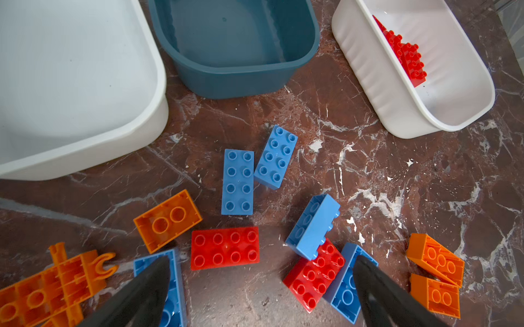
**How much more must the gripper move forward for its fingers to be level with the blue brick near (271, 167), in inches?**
4.6 inches

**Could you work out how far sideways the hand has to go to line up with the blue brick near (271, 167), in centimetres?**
1.4 centimetres to the right

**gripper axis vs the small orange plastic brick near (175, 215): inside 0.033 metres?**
No

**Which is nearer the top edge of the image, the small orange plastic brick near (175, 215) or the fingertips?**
The small orange plastic brick near (175, 215)

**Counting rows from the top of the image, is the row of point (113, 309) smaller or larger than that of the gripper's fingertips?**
Larger

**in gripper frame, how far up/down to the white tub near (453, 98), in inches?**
1.7 inches up

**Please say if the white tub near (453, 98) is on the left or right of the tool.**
Right

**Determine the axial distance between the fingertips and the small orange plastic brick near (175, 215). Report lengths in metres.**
0.071 metres

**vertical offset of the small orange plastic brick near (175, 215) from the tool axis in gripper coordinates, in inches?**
1.1 inches down

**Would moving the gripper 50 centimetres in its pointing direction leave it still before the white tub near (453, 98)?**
No

